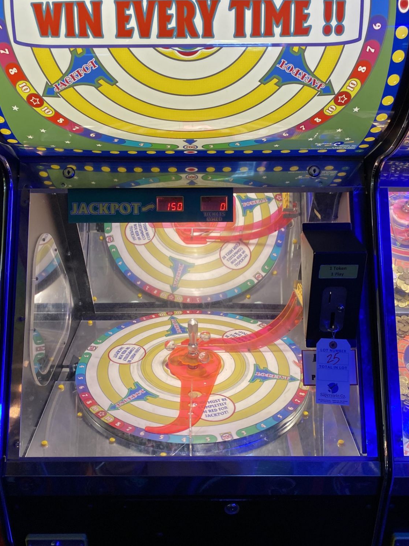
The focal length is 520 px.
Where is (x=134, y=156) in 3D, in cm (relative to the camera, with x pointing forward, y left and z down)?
(110, 15, -24)

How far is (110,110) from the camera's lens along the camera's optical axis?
0.98m

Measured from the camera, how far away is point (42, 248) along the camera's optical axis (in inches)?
51.6

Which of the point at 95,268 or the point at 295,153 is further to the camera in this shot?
the point at 95,268

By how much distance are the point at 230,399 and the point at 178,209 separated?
0.47 metres

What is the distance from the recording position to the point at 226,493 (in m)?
1.11

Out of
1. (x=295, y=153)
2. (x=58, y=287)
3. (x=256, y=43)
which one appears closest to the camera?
(x=256, y=43)

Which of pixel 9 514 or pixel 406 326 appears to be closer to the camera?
pixel 9 514

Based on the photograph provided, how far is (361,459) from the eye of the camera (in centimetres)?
110

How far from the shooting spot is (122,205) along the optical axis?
1.14m

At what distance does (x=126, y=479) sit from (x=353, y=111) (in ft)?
2.84

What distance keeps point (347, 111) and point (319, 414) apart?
2.26ft

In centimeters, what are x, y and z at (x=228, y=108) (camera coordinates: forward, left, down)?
(98, -4, -30)

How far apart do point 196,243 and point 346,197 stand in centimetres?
52

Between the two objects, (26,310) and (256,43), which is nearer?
(256,43)

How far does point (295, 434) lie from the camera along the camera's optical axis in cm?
120

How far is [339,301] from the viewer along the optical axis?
1145 mm

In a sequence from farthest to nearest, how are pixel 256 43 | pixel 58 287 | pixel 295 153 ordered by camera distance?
1. pixel 58 287
2. pixel 295 153
3. pixel 256 43

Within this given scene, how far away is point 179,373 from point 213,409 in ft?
0.52

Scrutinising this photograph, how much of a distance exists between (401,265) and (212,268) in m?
0.55

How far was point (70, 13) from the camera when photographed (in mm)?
885

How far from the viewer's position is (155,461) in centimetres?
109

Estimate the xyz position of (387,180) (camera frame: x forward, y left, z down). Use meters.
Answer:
(1.14, -0.39, -0.20)
